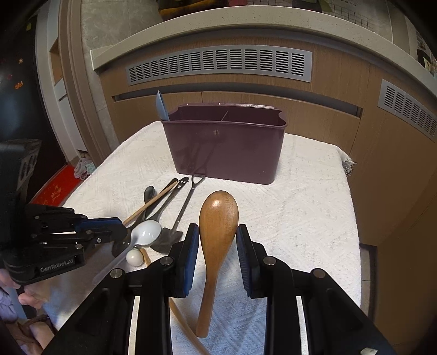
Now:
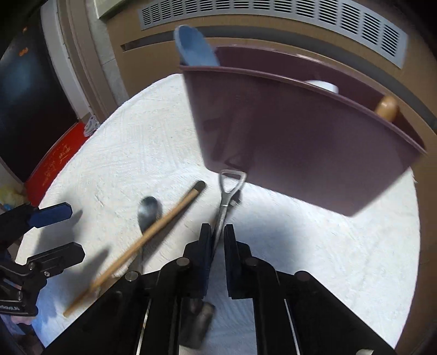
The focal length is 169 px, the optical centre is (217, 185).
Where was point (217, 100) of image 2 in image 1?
[177, 134]
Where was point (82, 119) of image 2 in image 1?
[71, 162]
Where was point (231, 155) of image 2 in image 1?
[188, 160]
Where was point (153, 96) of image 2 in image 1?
[142, 138]
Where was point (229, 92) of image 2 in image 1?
[181, 130]
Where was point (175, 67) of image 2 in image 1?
[155, 116]
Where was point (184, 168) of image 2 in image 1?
[166, 174]
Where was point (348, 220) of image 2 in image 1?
[264, 186]
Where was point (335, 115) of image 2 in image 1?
[222, 129]
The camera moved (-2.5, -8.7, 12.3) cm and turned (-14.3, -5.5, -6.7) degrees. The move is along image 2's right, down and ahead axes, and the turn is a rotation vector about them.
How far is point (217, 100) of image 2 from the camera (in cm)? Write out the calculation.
Match in image 1: (177, 134)
Lens distortion: too large to triangulate
Depth by eye ≈ 9.6 cm
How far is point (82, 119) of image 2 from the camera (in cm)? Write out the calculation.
Match in image 1: (71, 162)
Lens distortion: too large to triangulate
Depth by eye ≈ 132.3 cm
